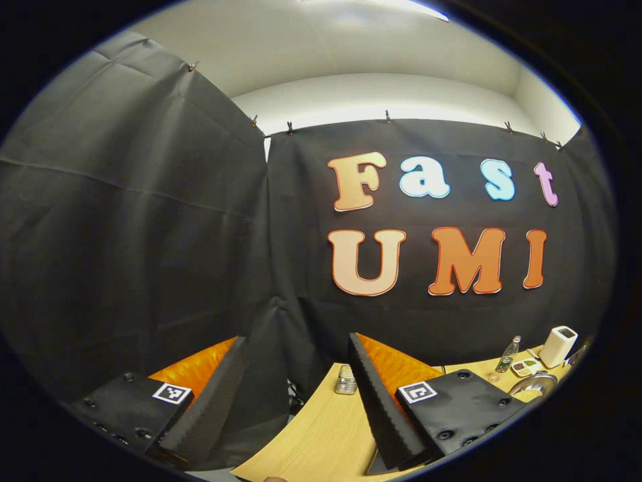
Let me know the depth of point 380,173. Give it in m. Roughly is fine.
0.89 metres
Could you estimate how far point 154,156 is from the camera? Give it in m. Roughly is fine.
0.38 metres
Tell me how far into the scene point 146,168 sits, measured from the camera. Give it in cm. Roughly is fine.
36 centimetres
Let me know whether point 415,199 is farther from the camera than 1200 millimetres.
no
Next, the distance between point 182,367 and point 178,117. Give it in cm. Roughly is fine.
71 centimetres
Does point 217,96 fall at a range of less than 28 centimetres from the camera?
no
